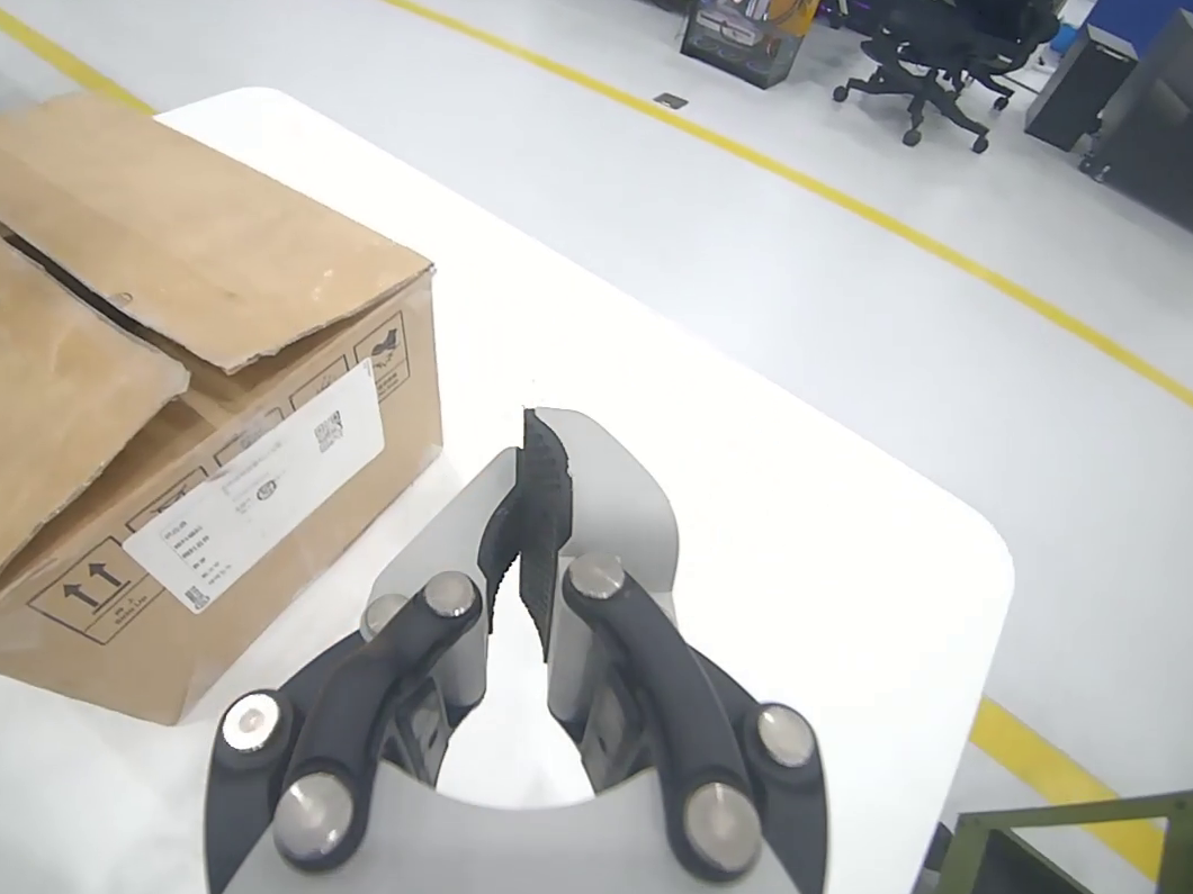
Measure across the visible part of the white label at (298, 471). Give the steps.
True size ≈ 12.6 cm
Edges: (157, 579), (379, 411)
Apparent size = √((379 - 157)² + (579 - 411)²) = 278 px
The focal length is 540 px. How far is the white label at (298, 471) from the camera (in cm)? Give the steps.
Distance = focal length · true size / apparent size = 540 · 12.6 / 278 = 24.5 cm
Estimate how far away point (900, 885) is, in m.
0.271
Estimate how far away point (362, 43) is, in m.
2.203
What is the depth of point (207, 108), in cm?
65.4
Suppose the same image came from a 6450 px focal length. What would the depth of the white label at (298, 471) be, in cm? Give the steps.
Distance = focal length · true size / apparent size = 6450 · 12.6 / 278 = 292.3 cm
